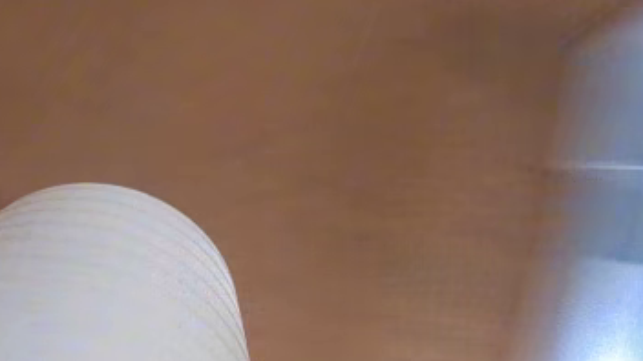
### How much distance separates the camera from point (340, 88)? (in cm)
26.6 cm

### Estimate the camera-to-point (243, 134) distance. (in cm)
26.3 cm

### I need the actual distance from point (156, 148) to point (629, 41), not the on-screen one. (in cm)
21.3 cm

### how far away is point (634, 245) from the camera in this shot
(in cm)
27.7 cm

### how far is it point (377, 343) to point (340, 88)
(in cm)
11.6 cm

